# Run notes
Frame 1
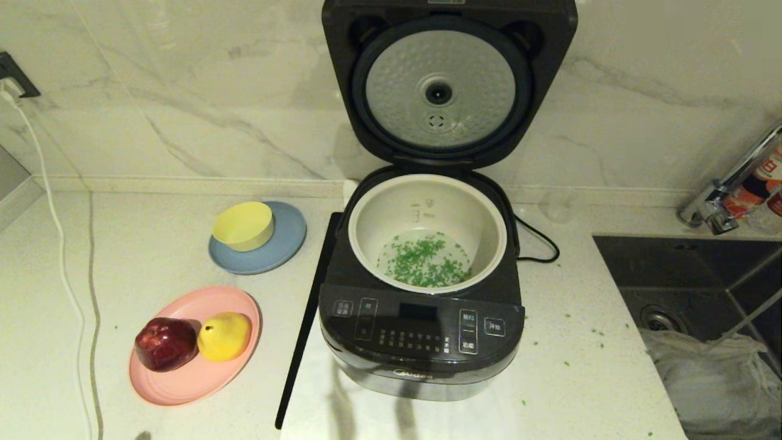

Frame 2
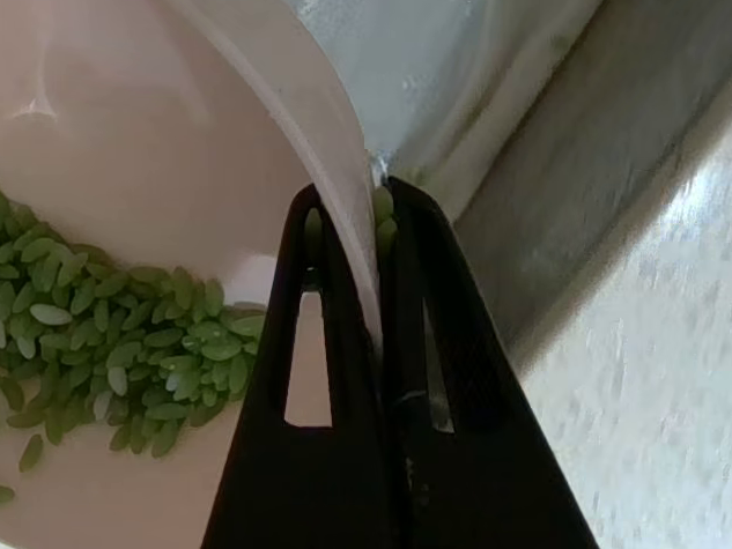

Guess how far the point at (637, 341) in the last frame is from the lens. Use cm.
22.0

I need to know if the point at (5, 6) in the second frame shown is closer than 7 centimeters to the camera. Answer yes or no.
no

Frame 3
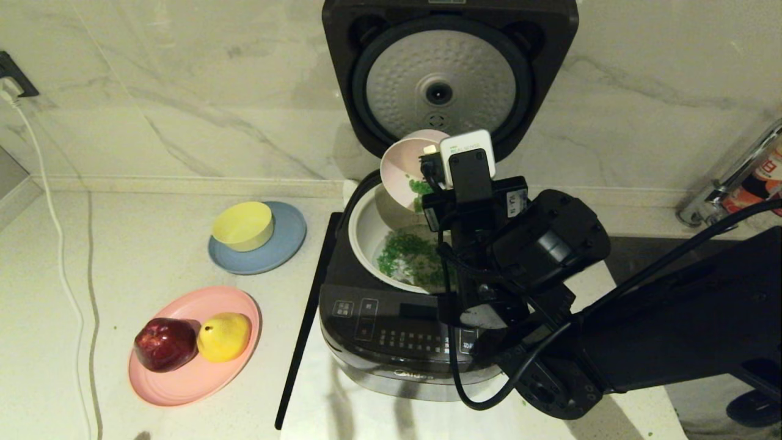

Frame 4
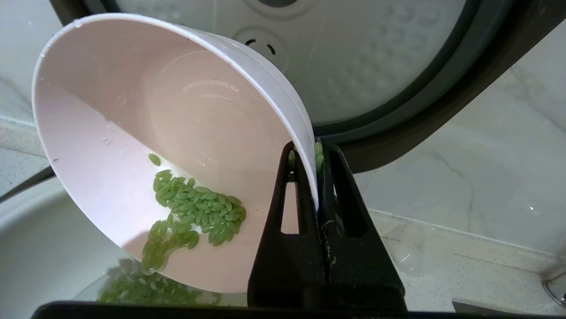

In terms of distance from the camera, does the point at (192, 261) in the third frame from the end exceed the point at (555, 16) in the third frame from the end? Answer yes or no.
no

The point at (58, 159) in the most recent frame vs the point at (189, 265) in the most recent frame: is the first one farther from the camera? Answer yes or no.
no

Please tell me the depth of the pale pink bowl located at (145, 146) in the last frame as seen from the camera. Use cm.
20.1

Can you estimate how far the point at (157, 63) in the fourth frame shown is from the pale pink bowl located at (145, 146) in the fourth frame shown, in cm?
6.5

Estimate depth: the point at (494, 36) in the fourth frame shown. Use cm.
14.4

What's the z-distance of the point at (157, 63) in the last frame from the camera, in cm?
16.3

